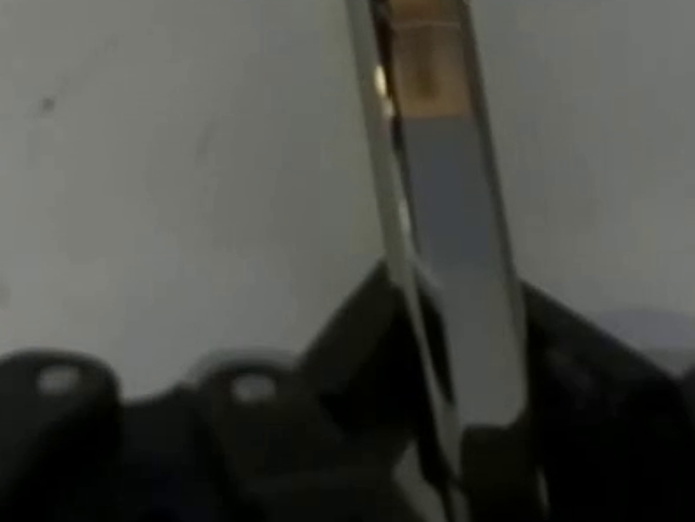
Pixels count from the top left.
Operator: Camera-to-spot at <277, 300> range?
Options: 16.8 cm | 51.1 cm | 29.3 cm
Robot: 16.8 cm
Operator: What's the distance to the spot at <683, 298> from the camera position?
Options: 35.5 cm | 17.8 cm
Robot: 17.8 cm
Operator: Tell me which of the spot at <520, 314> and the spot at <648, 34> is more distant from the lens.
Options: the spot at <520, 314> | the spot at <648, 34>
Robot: the spot at <648, 34>
